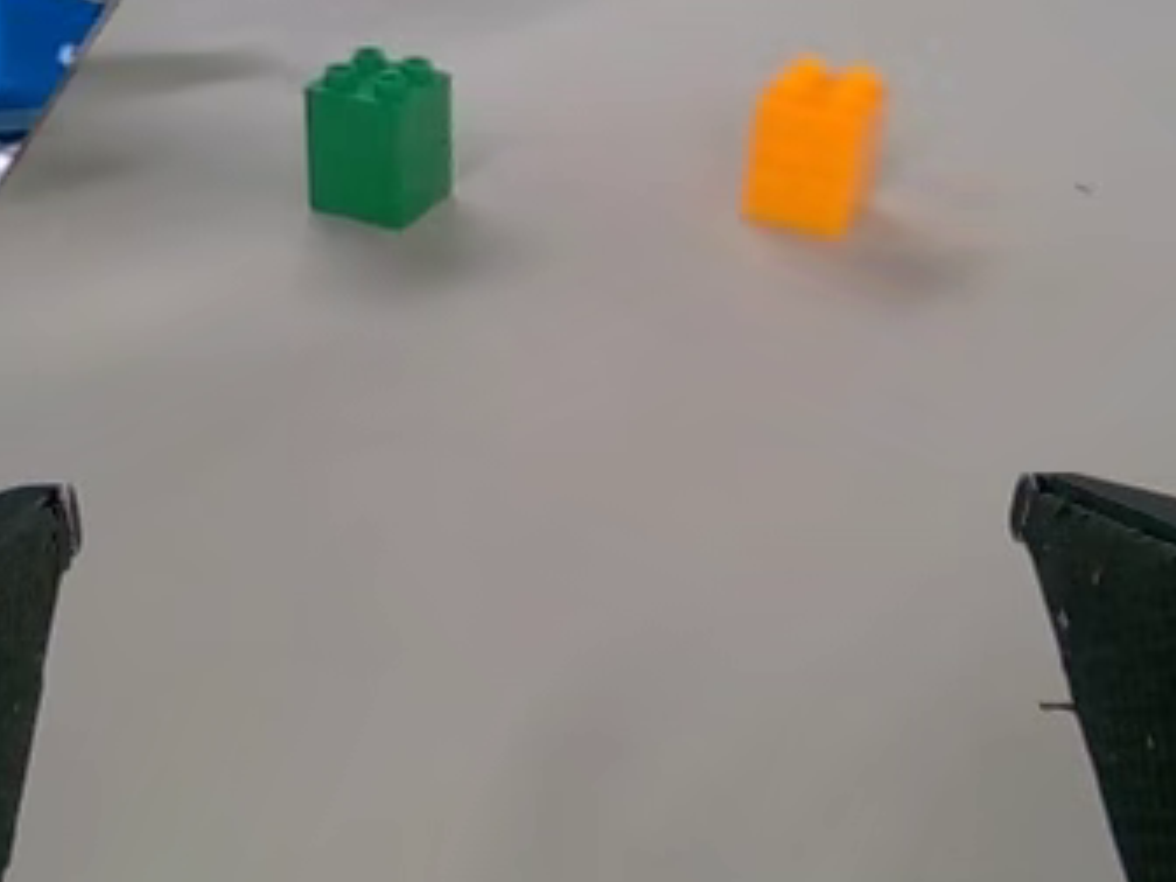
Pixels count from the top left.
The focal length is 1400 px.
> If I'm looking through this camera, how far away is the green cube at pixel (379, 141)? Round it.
Around 15 in.
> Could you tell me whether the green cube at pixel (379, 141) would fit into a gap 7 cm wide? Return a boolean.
True
